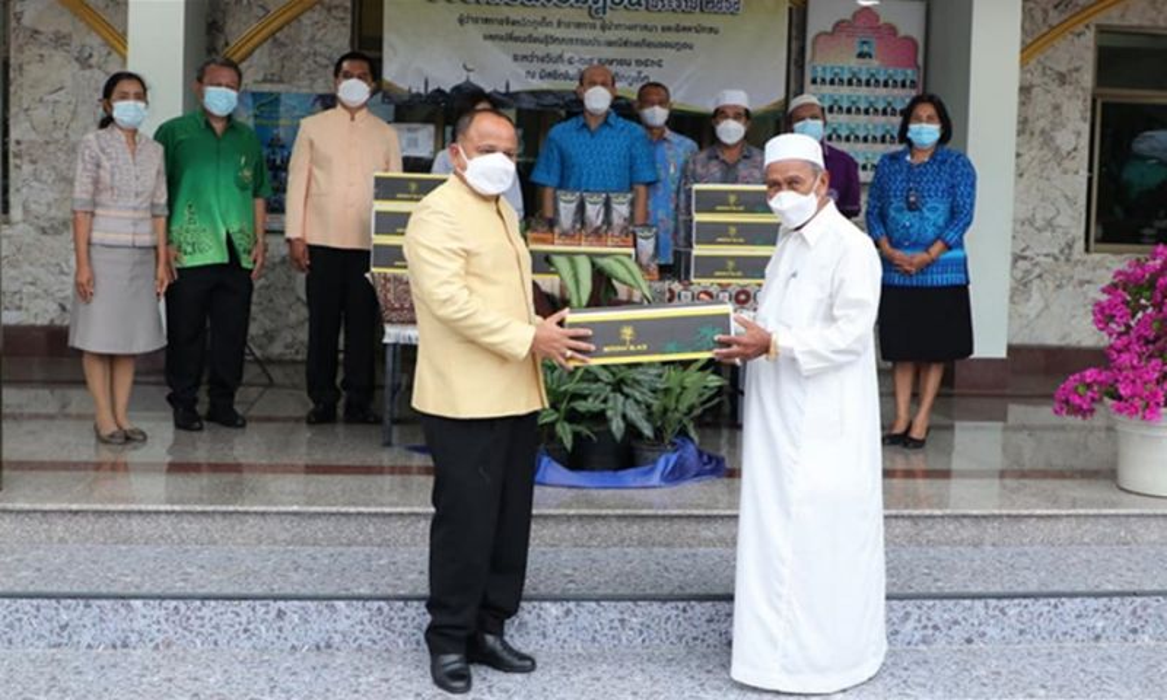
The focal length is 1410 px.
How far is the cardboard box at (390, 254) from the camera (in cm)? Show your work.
Opposite edges: (370, 258), (405, 258)
Actual size ~ 16.5 cm
Size in pixels = 405 - 370 = 35 px
Distance from the camera = focal length * actual size / size in pixels = 1410 * 16.5 / 35 = 664.7 cm
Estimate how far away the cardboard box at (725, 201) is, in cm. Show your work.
Opposite edges: (690, 198), (767, 199)
Actual size ~ 36.8 cm
Size in pixels = sqrt((767 - 690)**2 + (199 - 198)**2) = 77 px
Distance from the camera = focal length * actual size / size in pixels = 1410 * 36.8 / 77 = 673.9 cm
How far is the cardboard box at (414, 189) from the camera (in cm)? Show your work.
Opposite edges: (374, 177), (446, 179)
Actual size ~ 34.5 cm
Size in pixels = sqrt((446 - 374)**2 + (179 - 177)**2) = 72 px
Distance from the camera = focal length * actual size / size in pixels = 1410 * 34.5 / 72 = 675.6 cm
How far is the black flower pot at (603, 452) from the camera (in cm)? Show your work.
Opposite edges: (567, 455), (633, 455)
Actual size ~ 29.3 cm
Size in pixels = 633 - 567 = 66 px
Distance from the camera = focal length * actual size / size in pixels = 1410 * 29.3 / 66 = 626.0 cm
